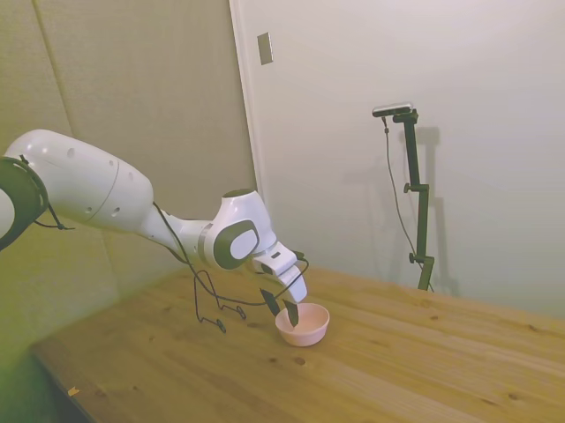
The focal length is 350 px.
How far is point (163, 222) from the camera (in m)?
0.669
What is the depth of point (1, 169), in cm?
35.8
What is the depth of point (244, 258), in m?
0.665
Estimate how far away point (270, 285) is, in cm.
78.3
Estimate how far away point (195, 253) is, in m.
0.677
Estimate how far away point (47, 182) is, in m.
0.424
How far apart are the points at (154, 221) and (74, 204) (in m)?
0.199
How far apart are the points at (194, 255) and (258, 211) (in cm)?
15.2
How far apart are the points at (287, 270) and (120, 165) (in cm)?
38.3
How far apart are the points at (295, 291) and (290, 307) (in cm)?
8.0
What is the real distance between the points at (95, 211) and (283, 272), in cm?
37.7
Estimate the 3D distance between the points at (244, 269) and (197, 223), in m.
0.203
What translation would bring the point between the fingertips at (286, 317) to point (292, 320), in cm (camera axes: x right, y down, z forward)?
1.4, -0.8, -4.7
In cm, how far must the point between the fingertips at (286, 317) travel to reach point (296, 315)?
5.6
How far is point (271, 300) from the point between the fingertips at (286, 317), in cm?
5.6
